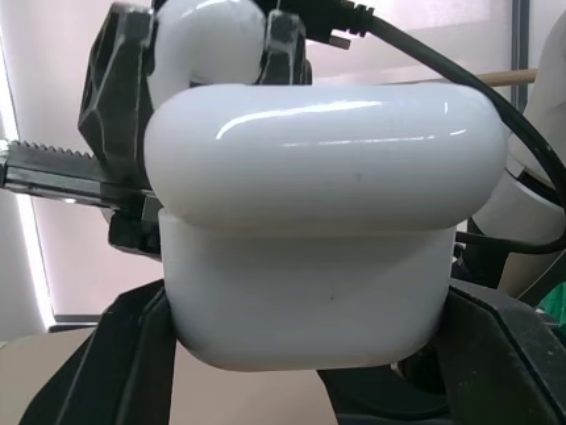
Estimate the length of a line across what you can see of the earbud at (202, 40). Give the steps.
Actual size ≈ 2.1 cm
Edges: (153, 54), (265, 23)
Apparent size = √((265 − 153)² + (54 − 23)²) = 116 px
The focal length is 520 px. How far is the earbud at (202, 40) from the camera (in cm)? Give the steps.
Distance from the camera = focal length × actual size / apparent size = 520 × 2.1 / 116 = 9.4 cm
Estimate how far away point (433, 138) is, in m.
0.066
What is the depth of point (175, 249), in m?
0.084
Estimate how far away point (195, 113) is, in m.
0.068
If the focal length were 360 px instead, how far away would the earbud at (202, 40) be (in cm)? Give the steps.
Distance from the camera = focal length × actual size / apparent size = 360 × 2.1 / 116 = 6.5 cm
